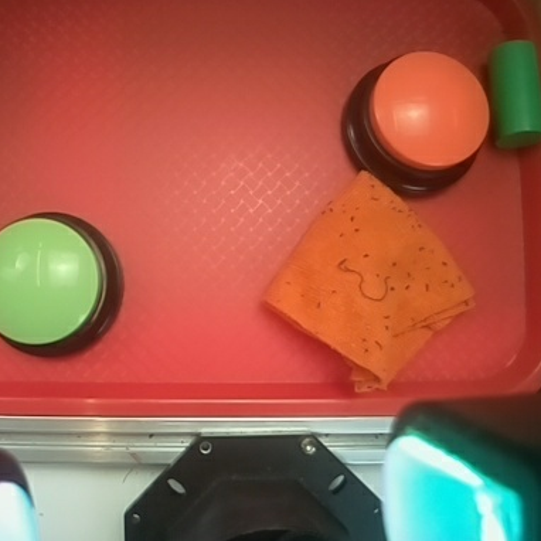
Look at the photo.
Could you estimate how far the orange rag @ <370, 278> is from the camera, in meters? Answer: 0.254 m
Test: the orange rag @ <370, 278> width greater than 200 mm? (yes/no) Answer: No
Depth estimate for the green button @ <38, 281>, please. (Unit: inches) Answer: 10.1 in
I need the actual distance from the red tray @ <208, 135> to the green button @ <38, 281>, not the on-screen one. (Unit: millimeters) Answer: 139 mm
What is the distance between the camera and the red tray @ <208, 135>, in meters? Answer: 0.296 m
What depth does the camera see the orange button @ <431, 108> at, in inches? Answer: 10.3 in
